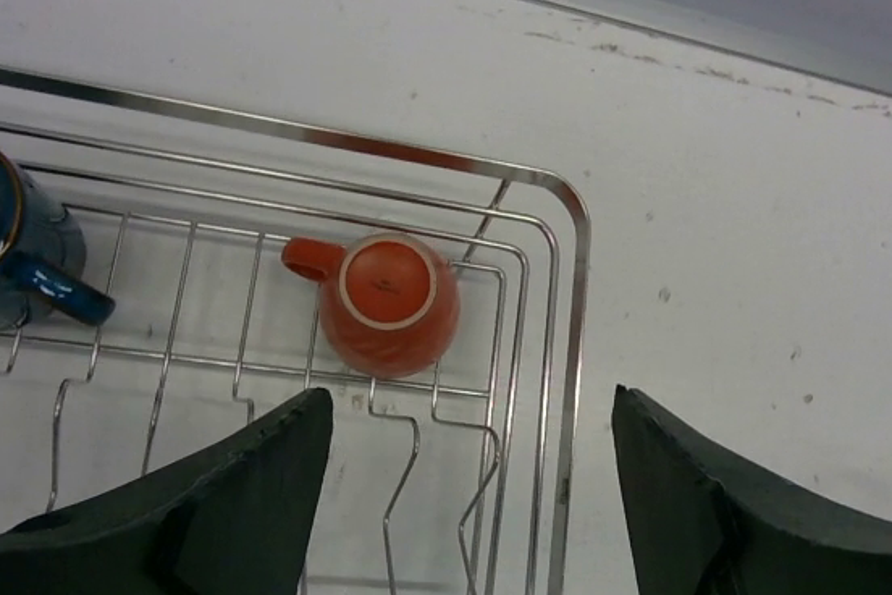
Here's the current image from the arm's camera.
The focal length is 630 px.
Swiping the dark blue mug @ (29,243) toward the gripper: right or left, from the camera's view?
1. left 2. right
2
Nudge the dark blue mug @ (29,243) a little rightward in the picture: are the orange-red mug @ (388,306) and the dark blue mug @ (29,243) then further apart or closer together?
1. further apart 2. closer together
2
